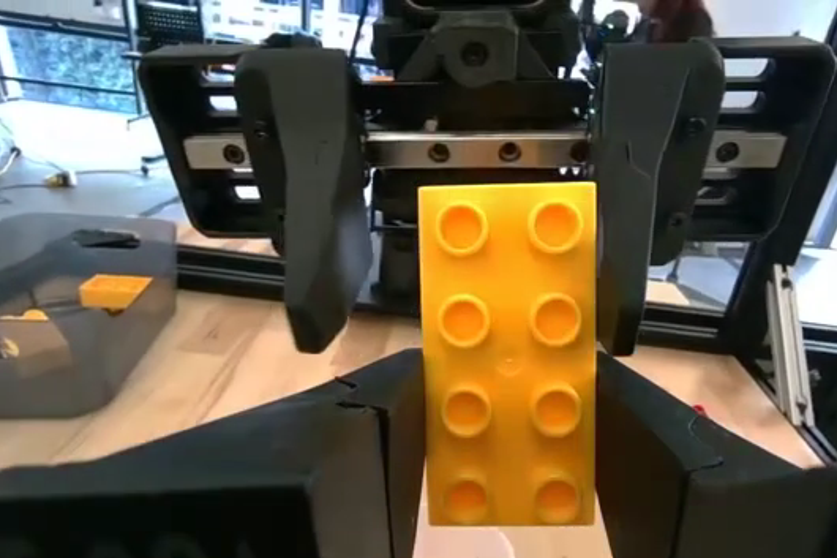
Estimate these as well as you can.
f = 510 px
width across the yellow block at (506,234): 0.032 m
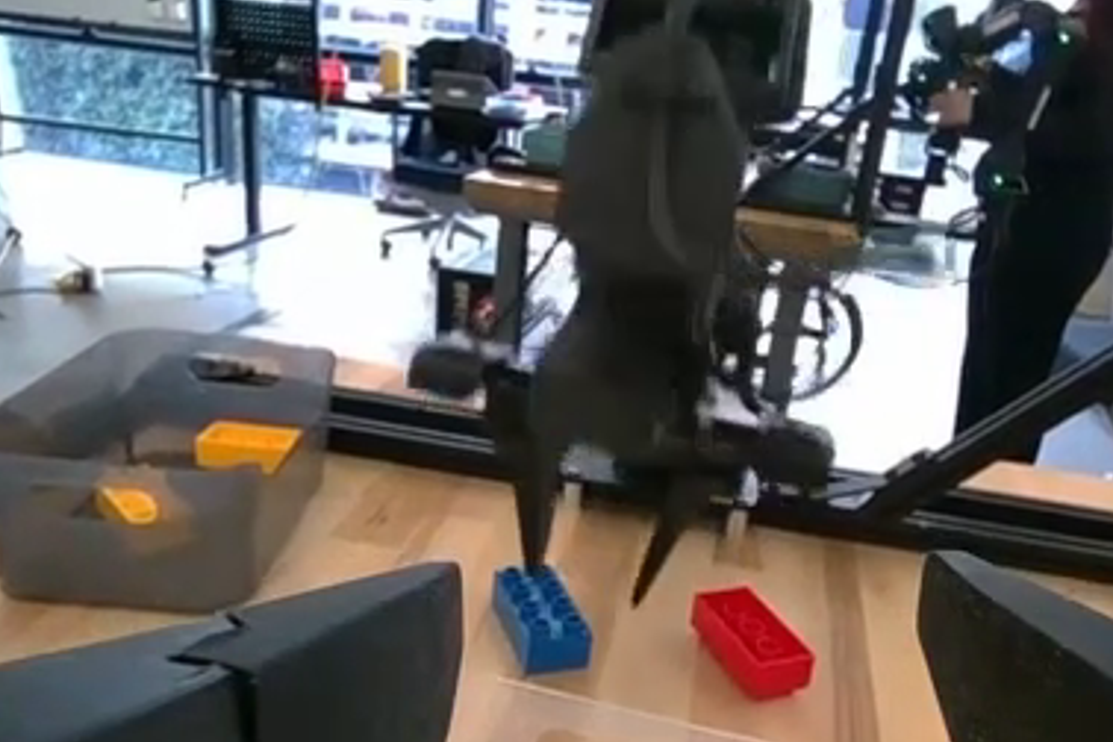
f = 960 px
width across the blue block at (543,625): 0.034 m
